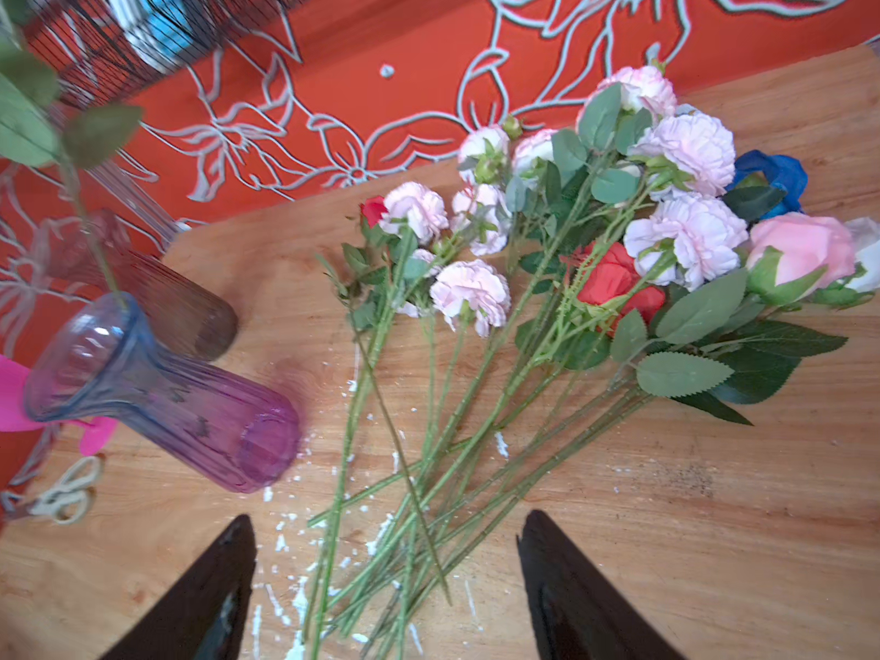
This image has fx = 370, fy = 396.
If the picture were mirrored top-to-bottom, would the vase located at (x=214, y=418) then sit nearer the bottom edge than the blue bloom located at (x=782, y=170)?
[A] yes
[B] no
B

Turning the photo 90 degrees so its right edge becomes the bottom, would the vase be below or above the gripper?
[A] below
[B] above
B

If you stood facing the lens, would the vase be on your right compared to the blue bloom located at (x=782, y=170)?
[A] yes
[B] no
A

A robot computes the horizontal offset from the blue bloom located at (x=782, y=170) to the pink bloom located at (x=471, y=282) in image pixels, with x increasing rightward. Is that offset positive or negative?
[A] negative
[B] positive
A

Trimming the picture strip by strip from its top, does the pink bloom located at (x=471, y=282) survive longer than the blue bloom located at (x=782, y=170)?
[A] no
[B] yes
B

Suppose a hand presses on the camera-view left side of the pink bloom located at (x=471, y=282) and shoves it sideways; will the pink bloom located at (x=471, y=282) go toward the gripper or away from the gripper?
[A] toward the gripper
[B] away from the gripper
B

